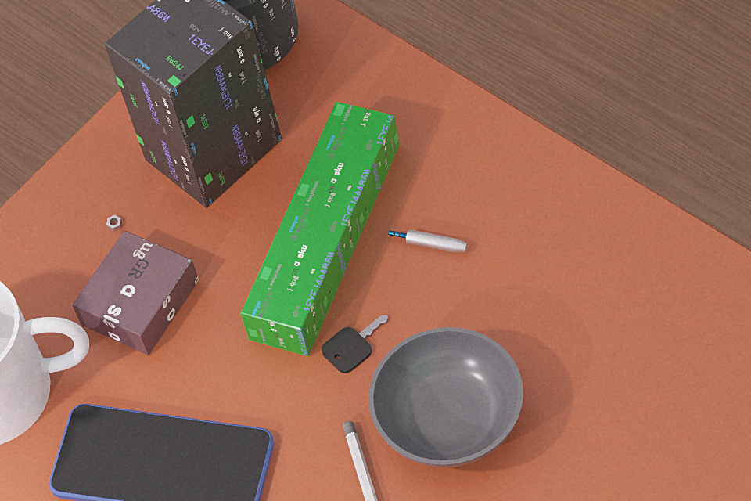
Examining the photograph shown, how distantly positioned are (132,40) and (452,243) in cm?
25.7

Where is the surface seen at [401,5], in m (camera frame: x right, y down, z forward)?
(0.031, -0.292, 2.783)

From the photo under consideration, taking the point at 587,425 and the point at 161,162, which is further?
the point at 161,162

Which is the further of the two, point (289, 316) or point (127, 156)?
point (127, 156)

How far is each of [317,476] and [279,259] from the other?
0.496 feet

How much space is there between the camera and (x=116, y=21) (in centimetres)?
281.9

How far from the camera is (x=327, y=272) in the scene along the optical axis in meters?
1.564

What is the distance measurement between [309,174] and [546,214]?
16.6 centimetres

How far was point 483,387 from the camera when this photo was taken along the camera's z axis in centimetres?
153.8

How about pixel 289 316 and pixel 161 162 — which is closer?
pixel 289 316

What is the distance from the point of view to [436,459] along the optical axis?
150.7cm

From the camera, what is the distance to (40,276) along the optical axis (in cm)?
162.9

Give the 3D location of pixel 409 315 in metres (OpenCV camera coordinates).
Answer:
(0.023, 0.044, 1.580)

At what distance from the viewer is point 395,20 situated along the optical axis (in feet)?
9.097

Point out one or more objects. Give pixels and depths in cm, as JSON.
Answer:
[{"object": "key", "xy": [350, 346], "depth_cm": 156.8}, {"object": "nut", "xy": [113, 220], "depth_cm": 164.5}]

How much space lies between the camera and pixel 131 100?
1.595 m

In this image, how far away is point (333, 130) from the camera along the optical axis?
1620 millimetres

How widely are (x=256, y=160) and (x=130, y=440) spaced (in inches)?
9.20
